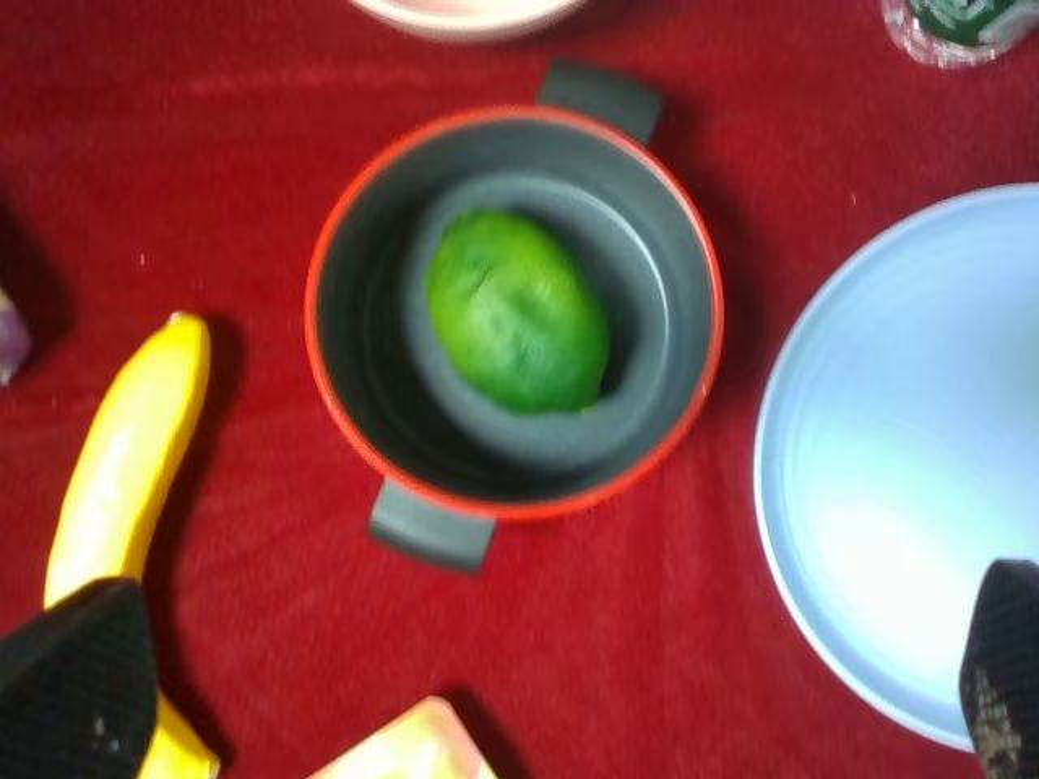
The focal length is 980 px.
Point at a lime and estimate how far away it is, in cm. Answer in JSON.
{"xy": [521, 328], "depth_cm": 34.2}
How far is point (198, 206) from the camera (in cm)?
40.4
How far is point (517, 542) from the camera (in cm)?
40.8
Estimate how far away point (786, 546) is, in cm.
39.6
